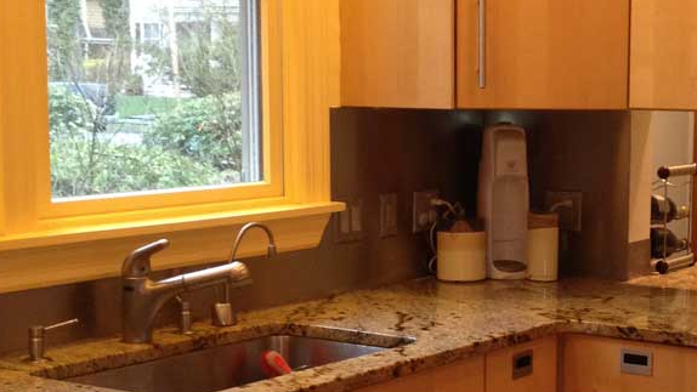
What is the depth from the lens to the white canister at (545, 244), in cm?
385.9
